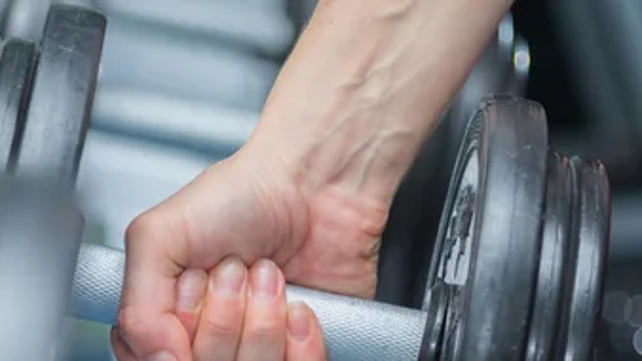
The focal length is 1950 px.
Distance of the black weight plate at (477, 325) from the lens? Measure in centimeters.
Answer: ~66.8 centimeters.
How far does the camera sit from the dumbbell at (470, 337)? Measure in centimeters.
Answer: ~66.9 centimeters.
